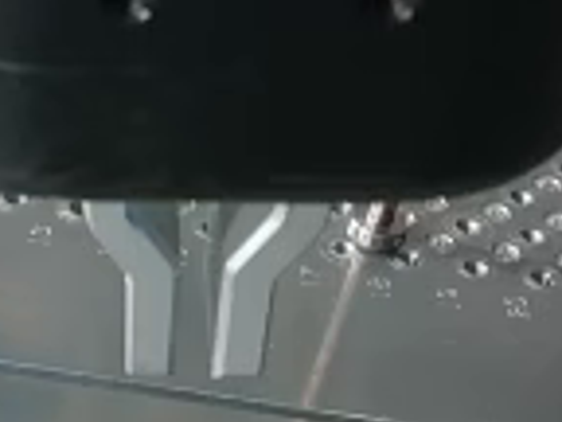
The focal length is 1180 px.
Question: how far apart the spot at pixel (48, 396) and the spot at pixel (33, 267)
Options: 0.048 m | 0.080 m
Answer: 0.048 m

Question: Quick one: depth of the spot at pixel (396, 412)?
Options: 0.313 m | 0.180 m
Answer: 0.313 m

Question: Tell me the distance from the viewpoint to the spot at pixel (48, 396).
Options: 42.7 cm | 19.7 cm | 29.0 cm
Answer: 29.0 cm

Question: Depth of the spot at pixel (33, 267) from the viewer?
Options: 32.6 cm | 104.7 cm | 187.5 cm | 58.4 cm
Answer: 32.6 cm

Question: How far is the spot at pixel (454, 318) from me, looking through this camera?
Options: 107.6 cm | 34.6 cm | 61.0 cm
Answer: 34.6 cm

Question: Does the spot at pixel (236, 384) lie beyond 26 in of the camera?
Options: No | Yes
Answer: No

